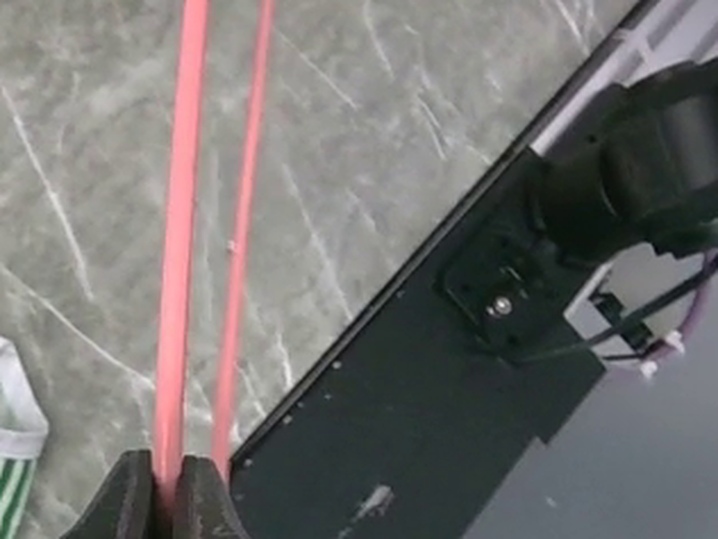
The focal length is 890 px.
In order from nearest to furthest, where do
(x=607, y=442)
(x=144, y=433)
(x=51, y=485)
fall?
(x=51, y=485)
(x=144, y=433)
(x=607, y=442)

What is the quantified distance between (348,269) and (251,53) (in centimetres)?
13.1

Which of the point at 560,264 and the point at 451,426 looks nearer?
the point at 451,426

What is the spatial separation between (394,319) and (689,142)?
0.165 meters

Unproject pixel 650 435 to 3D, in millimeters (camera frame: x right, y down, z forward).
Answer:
(172, 101, 559)

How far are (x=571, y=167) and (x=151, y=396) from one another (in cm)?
26.2

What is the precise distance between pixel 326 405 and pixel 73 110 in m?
0.200

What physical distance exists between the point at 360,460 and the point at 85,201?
194 millimetres

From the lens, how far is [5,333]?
40.1cm

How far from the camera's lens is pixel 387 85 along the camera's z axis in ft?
1.774

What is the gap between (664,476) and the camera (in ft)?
1.825

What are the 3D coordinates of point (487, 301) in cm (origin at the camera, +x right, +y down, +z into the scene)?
(7.0, 1.9, 51.8)

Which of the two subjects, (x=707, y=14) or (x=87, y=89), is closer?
(x=87, y=89)

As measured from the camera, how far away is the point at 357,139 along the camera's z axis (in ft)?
1.709

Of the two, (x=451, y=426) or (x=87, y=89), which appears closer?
(x=87, y=89)

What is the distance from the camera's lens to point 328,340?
47.9 cm

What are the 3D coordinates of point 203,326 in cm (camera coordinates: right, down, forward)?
(-7.9, 2.9, 44.8)

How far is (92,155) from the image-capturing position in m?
0.444

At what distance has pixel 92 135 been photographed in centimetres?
44.7

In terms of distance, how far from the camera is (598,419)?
21.43 inches

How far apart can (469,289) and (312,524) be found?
0.524 ft

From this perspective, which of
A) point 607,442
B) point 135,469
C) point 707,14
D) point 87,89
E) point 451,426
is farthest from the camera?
point 707,14

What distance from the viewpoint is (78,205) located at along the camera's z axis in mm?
434
